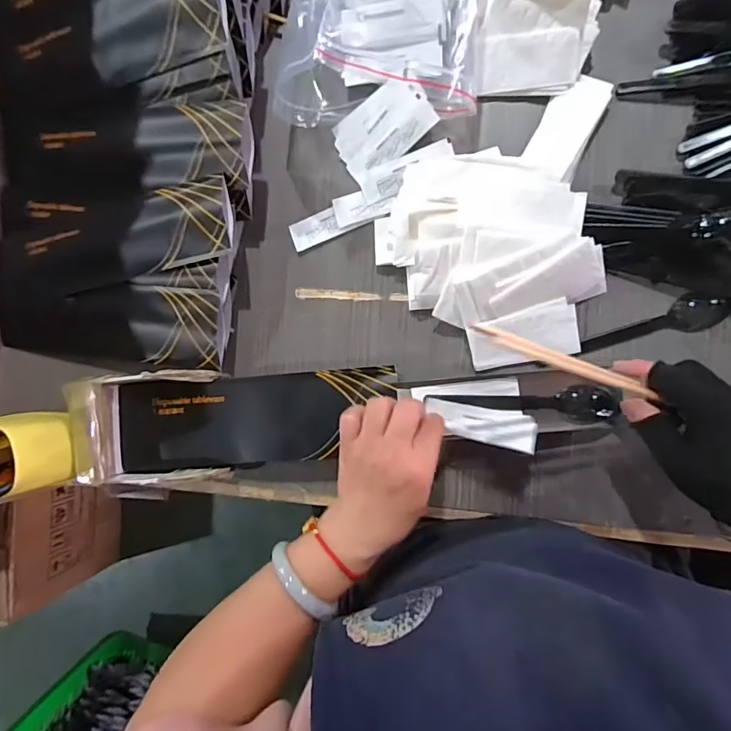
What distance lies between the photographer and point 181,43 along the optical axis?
1.375ft

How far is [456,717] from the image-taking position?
0.758ft

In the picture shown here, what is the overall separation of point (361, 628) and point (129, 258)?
0.40 meters

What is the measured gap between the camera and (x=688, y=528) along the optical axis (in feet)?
1.32

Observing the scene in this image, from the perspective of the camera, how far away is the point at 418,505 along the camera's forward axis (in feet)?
1.18

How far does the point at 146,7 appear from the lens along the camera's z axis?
0.42m

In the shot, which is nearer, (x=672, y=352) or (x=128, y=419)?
(x=672, y=352)

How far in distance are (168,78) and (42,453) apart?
0.35 meters

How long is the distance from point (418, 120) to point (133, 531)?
3.746 feet

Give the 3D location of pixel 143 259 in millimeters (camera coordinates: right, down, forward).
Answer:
(-221, -106, 484)

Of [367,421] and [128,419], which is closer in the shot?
[367,421]

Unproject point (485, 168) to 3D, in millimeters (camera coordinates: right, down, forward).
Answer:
(109, -179, 439)

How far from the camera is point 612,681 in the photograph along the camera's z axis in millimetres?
234

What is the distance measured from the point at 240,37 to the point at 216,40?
38 millimetres

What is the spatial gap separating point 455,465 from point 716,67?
0.41 m

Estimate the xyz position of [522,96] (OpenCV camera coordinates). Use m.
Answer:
(0.145, -0.249, 0.450)

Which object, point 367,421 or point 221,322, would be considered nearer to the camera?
point 367,421

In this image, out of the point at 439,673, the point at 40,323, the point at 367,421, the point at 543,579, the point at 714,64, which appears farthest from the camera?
the point at 40,323

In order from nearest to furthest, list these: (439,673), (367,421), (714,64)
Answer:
1. (439,673)
2. (367,421)
3. (714,64)

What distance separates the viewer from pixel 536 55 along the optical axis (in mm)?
430

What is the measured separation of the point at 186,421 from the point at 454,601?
31.1cm

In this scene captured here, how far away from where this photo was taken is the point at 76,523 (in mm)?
1078

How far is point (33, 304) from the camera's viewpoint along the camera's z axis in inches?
20.28
